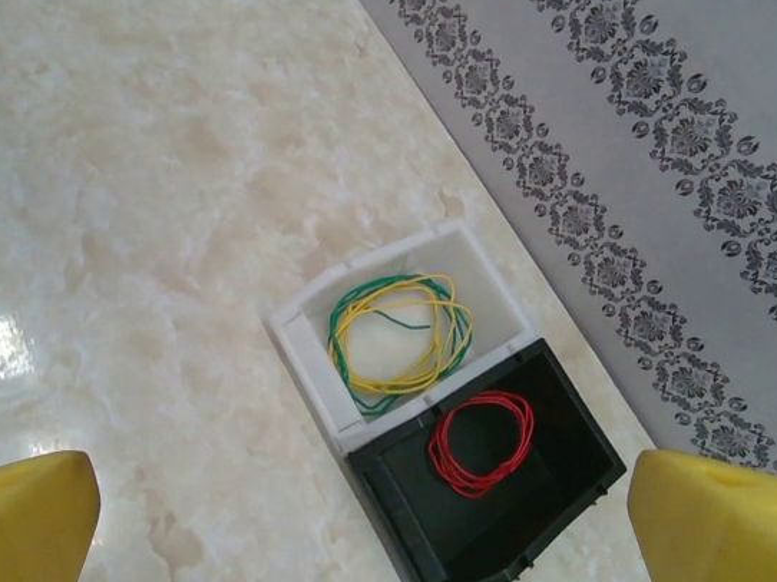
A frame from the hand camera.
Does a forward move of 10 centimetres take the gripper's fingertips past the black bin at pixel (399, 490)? No.
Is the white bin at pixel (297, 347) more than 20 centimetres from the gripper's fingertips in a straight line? Yes.
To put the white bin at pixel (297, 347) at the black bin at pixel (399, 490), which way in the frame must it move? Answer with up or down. down
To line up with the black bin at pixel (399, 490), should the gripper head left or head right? right
